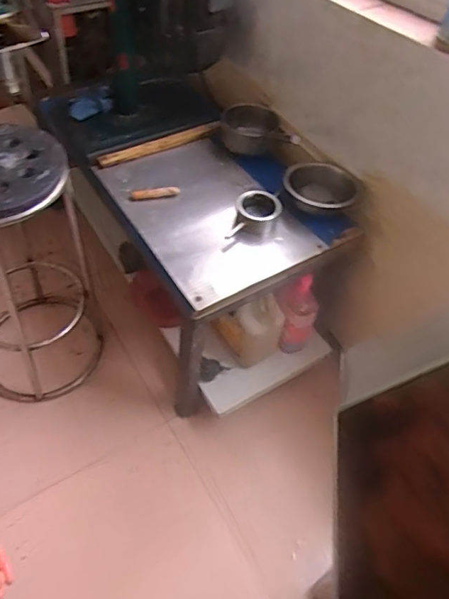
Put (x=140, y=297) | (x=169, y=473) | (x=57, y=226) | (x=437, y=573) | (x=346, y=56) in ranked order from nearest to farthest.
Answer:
(x=437, y=573)
(x=346, y=56)
(x=169, y=473)
(x=140, y=297)
(x=57, y=226)

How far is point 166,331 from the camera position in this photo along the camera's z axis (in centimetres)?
149.8

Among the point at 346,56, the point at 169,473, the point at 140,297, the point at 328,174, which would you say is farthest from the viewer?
the point at 140,297

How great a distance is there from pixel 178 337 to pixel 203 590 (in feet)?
2.002

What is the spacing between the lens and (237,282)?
1136 mm

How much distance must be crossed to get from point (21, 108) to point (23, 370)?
1.257 m

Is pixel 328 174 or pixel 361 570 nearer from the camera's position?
pixel 361 570

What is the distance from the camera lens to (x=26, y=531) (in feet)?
4.205

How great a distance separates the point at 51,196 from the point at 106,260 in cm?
89.9

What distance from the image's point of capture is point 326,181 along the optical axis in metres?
1.293

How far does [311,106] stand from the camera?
1291 mm

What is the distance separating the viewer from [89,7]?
1527 millimetres

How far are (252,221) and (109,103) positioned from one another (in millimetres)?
589

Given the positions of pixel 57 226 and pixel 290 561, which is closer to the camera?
pixel 290 561

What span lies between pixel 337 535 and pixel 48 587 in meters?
0.917

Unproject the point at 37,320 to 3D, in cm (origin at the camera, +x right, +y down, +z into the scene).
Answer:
(-63.3, 6.8, 167.6)

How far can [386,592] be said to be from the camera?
1.902 ft

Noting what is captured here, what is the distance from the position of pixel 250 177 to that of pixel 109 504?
3.059ft

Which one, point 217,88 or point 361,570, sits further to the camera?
point 217,88

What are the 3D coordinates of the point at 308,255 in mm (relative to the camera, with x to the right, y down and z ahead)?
(196, -109, 1200)

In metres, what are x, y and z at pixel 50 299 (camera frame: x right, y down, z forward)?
(-0.592, -0.004, 1.680)

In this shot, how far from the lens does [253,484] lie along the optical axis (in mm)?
1410

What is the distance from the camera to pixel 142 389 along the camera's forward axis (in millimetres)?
1513
